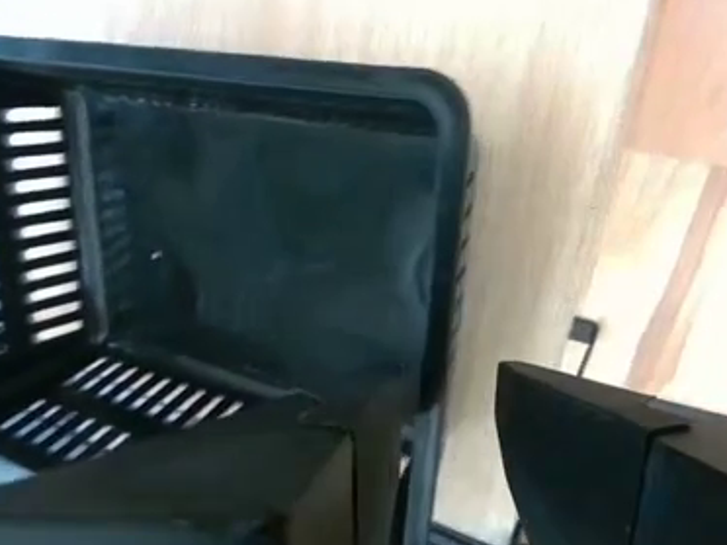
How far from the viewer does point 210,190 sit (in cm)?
33.3

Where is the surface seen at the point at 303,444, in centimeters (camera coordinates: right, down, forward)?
(-0.6, 1.8, 6.6)

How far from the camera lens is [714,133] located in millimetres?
247

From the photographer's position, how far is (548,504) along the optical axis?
0.08 metres

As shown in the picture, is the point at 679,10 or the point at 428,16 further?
the point at 428,16

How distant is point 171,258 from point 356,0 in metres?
0.17

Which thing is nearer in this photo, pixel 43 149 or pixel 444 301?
pixel 444 301

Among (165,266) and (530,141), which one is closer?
(530,141)

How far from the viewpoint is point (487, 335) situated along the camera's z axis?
0.32 meters

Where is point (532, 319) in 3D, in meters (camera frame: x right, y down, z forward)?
(0.082, 0.023, 0.302)

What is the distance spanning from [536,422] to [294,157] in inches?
9.52

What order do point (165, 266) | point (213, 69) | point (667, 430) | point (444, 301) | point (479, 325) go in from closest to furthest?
point (667, 430)
point (444, 301)
point (213, 69)
point (479, 325)
point (165, 266)

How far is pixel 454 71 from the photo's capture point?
29.1 centimetres

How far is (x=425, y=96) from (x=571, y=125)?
0.520 feet

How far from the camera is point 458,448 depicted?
0.33 metres

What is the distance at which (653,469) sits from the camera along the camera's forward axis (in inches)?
2.34

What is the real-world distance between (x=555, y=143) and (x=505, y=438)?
208 millimetres

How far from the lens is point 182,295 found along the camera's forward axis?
1.170 feet

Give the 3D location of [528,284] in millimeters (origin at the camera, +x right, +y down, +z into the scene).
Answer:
(79, 6, 299)

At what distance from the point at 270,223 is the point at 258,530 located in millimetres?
293

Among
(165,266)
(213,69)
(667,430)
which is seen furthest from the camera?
(165,266)

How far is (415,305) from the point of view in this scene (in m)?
0.30

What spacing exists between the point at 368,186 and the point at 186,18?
152 millimetres
